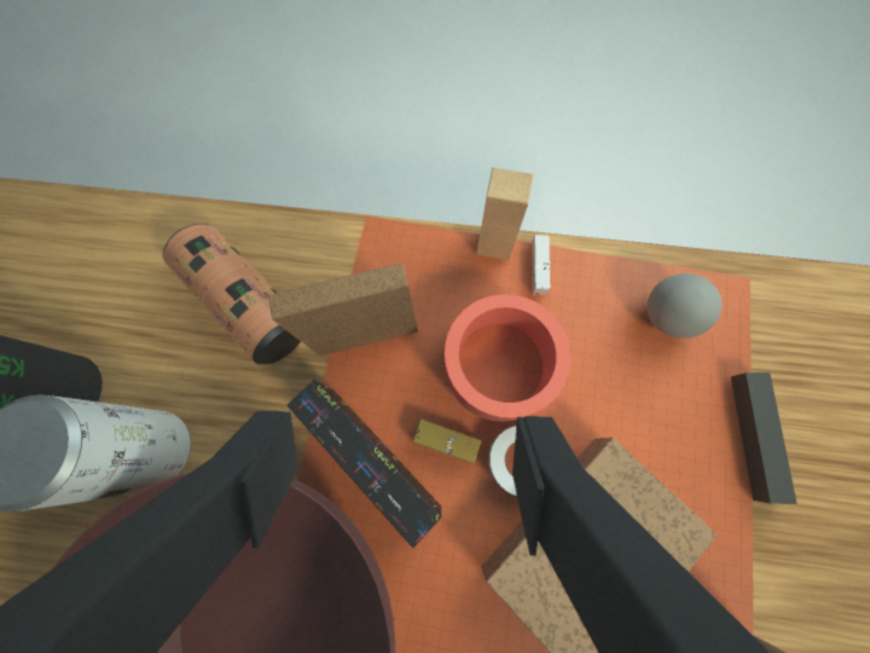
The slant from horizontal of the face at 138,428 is 90°.
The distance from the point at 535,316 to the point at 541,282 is 5.5 cm.
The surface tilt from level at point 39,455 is 0°.
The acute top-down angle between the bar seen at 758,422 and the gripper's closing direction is 89°.
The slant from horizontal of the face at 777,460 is 0°.
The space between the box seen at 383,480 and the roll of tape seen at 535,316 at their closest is 7.0 cm.
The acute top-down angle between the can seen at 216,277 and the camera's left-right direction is 45°.
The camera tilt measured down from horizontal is 74°.
